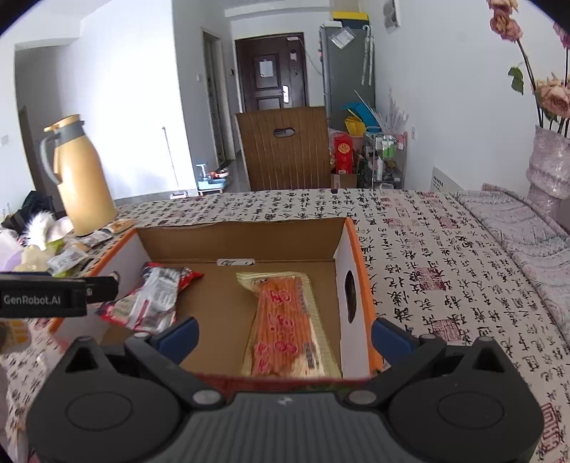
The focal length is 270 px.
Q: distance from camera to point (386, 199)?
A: about 54.8 cm
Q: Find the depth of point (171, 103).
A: about 218.7 cm
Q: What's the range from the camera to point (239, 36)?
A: about 331.4 cm
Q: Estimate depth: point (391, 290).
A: about 31.9 cm
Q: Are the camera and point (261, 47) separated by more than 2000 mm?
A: yes
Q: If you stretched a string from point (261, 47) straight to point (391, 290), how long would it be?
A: about 483.6 cm
